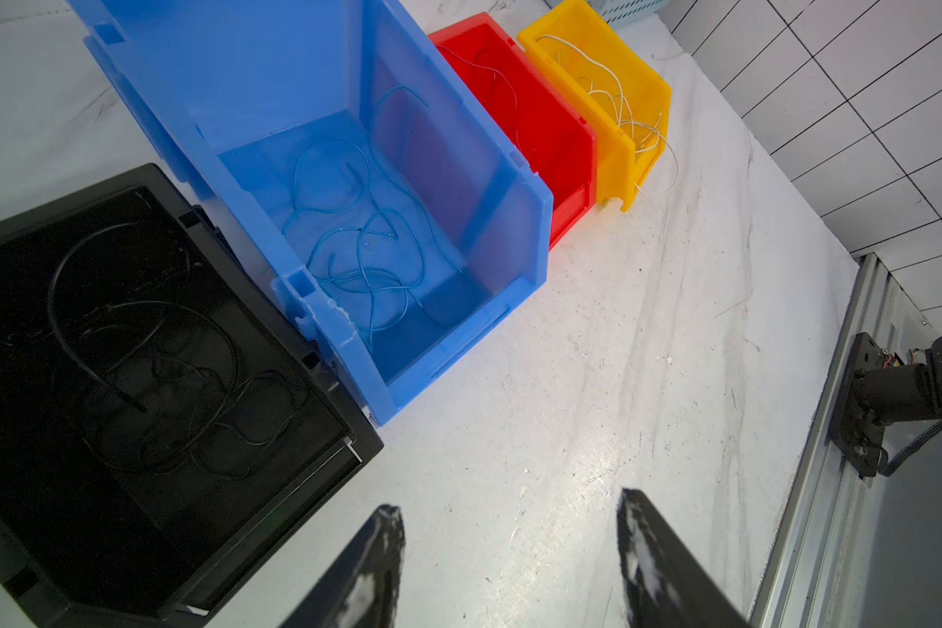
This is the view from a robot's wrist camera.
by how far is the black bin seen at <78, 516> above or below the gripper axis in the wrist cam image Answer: Down: 2.0 in.
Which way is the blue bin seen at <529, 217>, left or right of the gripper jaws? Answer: Right.
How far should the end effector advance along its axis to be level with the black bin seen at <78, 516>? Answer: Approximately 1.4 in.
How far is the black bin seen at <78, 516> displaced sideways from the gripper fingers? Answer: Left: 6.9 in.
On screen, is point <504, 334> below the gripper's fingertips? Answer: No.
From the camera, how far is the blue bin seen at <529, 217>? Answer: Approximately 9.0 in.
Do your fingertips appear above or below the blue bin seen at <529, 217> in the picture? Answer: Below.
